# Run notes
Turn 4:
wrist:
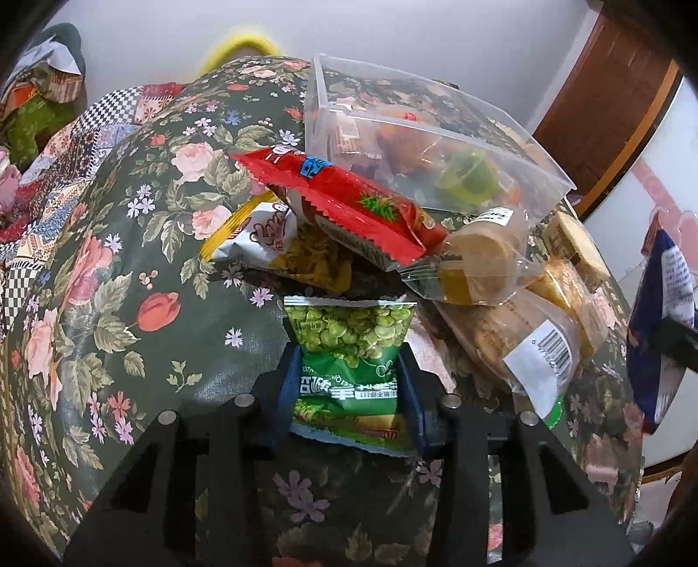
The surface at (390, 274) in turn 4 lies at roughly 15.2cm from the camera.
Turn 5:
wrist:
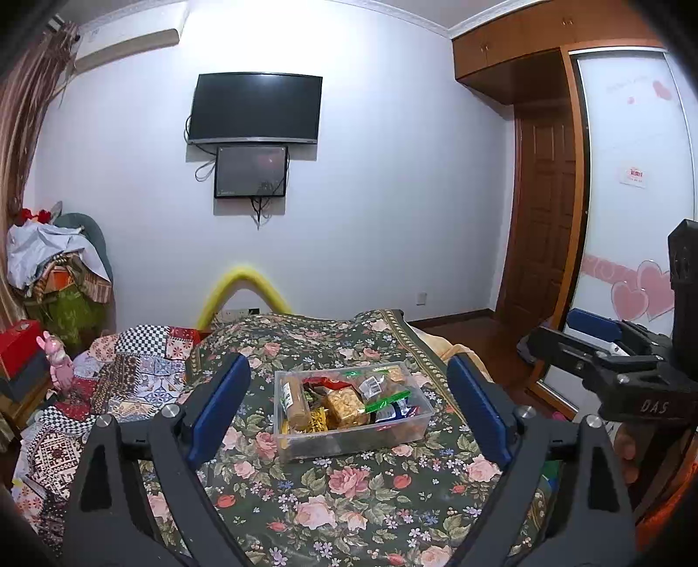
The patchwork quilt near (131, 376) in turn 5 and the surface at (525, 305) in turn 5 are 256.4cm apart.
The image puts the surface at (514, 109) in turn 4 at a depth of 144.7cm.
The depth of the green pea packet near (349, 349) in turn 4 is 10.5cm.
